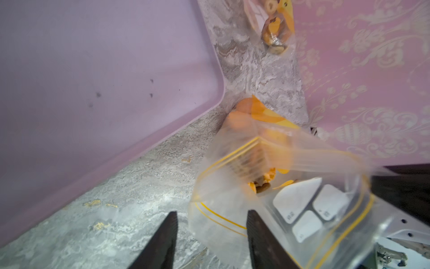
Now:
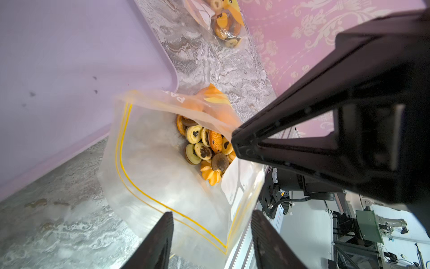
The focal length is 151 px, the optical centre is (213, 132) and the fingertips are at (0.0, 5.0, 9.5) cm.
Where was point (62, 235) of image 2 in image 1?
[109, 235]
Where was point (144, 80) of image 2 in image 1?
[194, 86]
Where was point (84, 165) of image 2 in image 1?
[133, 169]
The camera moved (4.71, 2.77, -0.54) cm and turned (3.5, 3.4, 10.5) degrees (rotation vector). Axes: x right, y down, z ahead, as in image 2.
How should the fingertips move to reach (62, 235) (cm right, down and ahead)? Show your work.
Same point in image 1: (109, 235)
Lens distortion: small
Without the rotation = (109, 235) rotated by (-3.5, -3.4, -10.5) degrees = (113, 274)
Shift in x = 113 − 62 = 51 px
Pixels from centre = 113 − 213 = -100 px
Depth = (focal length × move right − pixels from centre × move ahead) ÷ shift = (151 × 4.71 − (-100) × (-0.54)) ÷ 51 = (711.21 − 54) ÷ 51 = 657.21 ÷ 51 = 12.9 cm
Right of the camera ≈ -12.9 cm
Down from the camera ≈ 8.3 cm
Offset = (right, down, depth) − fingertips = (-12.9, 8.3, 12.9) − (0.0, 5.0, 9.5) = (-12.9, 3.3, 3.4) cm
Between the fingers? no
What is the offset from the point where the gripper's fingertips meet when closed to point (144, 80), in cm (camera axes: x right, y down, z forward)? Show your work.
Same point in image 1: (194, 86)
Lens distortion: small
Without the rotation = (194, 86) rotated by (-3.5, -3.4, -10.5) degrees = (178, 100)
Shift in x = 178 − 144 = 34 px
Pixels from centre = 178 − 213 = -35 px
Depth = (focal length × move right − pixels from centre × move ahead) ÷ shift = (151 × 4.71 − (-35) × (-0.54)) ÷ 34 = (711.21 − 18.9) ÷ 34 = 692.31 ÷ 34 = 20.4 cm
Right of the camera ≈ -9.2 cm
Down from the camera ≈ -6.6 cm
Offset = (right, down, depth) − fingertips = (-9.2, -6.6, 20.4) − (0.0, 5.0, 9.5) = (-9.2, -11.6, 10.9) cm
Between the fingers? no
